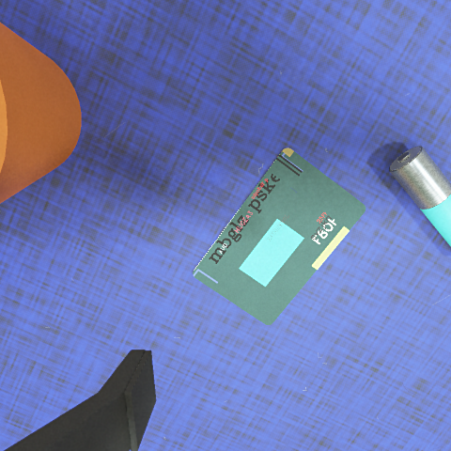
Question: sideways and vertical correction to aim the gripper at the cup in inches? Round it. Answer in JSON. Count right and up as positive.
Answer: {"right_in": -4, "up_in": 3}

Question: How far sideways, vertically and forward or back is the card from the tool tip in inches? Round it. Answer in JSON. Positive means right and up and forward.
Answer: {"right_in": 0, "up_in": 0, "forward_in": 4}

Question: to reach the battery the gripper should move how much each direction in its frame
Use inches. Round it. Answer in JSON. Use signs: + is right and up and forward.
Answer: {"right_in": 3, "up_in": 1, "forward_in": 4}

Question: Sideways and up-down adjustment to point the claw at the spot at x=424, y=46 in inches? Round it. Answer in JSON. Count right and up as positive.
Answer: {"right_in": 2, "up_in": 4}

